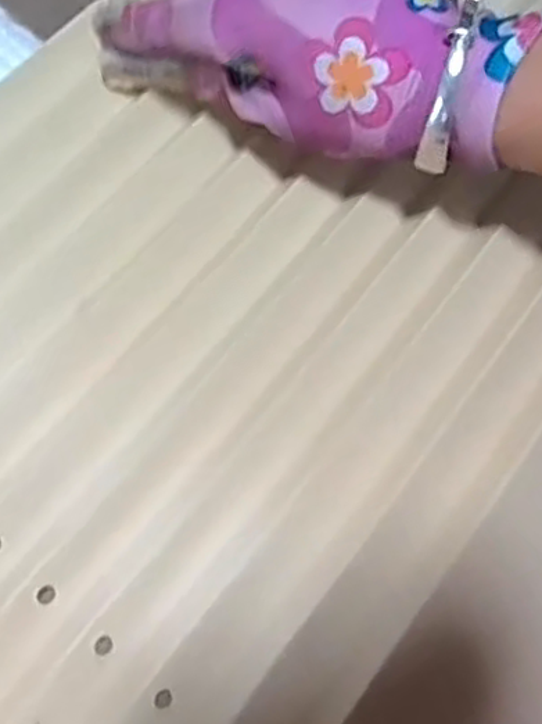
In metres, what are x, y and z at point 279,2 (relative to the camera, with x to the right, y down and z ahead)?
(0.003, -0.125, 0.298)

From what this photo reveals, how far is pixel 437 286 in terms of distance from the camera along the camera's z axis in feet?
1.156

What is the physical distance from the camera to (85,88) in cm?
38.2

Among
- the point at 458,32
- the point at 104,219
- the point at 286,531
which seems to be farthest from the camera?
the point at 104,219

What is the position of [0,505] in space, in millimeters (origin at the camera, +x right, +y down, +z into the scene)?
(-94, 49, 317)

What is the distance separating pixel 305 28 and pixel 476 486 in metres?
0.175

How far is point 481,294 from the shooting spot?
35.0 cm

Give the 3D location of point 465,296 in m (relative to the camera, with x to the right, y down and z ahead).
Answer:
(0.077, -0.026, 0.350)

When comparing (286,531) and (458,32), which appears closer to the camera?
(458,32)

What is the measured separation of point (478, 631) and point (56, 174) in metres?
0.242

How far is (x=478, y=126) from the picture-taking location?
11.65 inches

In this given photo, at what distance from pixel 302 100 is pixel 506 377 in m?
0.132

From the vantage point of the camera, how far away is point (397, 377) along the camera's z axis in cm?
34.4

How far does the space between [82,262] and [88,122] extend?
0.224 ft

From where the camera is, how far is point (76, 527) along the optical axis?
0.315 metres

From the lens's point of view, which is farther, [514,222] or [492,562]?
[514,222]

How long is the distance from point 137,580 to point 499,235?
0.628 feet

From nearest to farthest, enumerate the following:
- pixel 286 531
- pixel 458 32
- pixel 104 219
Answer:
pixel 458 32, pixel 286 531, pixel 104 219

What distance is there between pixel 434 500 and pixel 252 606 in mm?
75

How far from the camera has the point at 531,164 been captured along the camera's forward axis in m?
0.302

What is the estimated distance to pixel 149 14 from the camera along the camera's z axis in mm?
326

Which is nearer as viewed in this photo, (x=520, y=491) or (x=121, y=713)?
(x=121, y=713)

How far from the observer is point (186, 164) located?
0.365 meters
